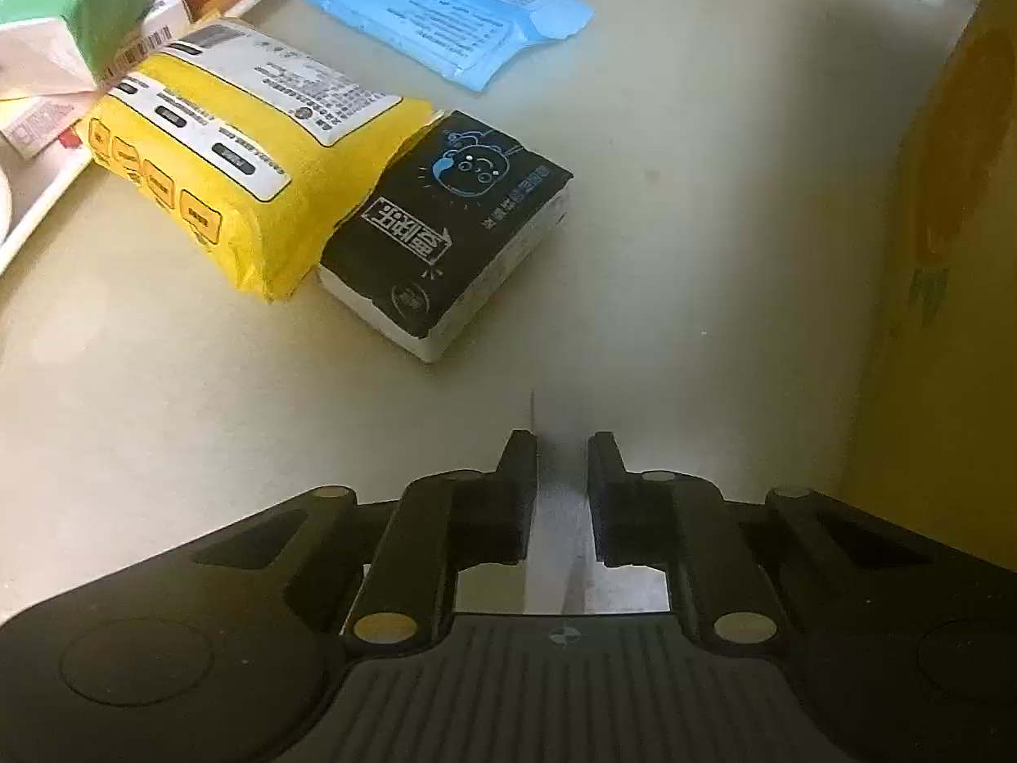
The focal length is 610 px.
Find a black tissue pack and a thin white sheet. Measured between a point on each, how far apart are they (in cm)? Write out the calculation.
Black tissue pack: at (455, 230), depth ~ 17.3 cm
Thin white sheet: at (561, 549), depth ~ 16.0 cm
Difference in the image plane ~ 9.5 cm
Depth difference = 17.3 - 16.0 = 1.3 cm
Distance = sqrt(difference in the image plane**2 + depth difference**2) = sqrt(9.5**2 + 1.3**2) = 9.6 cm
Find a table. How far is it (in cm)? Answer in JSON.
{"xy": [733, 189], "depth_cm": 22.6}
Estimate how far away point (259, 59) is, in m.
0.188
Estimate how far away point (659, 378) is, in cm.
18.8
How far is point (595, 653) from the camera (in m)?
0.056
